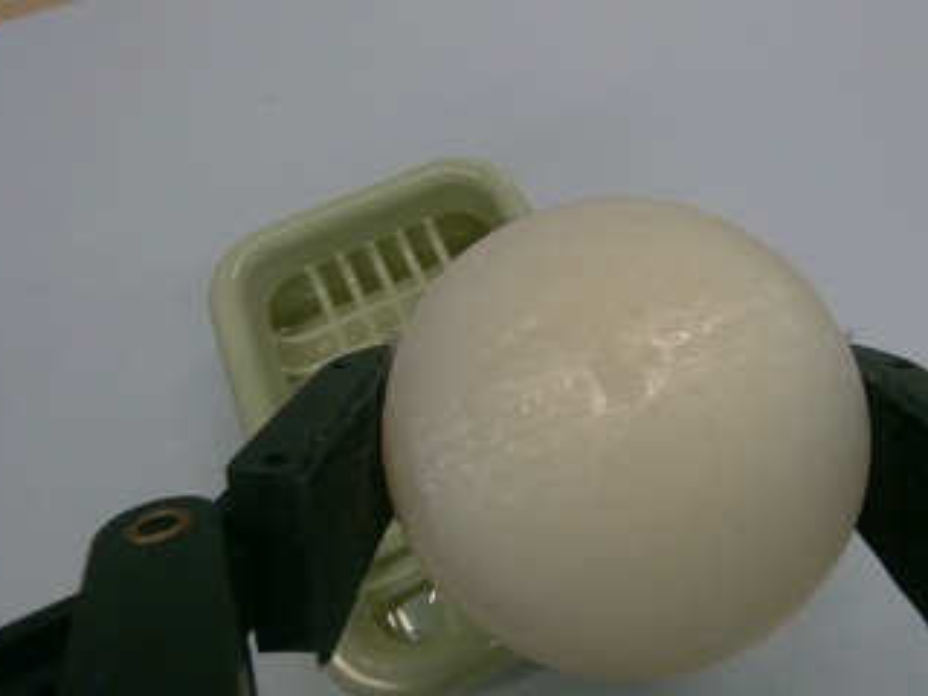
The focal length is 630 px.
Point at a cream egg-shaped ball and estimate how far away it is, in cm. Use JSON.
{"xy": [627, 427], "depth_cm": 7.2}
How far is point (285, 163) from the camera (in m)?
0.216
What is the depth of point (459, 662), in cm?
12.3
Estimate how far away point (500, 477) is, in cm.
7.3
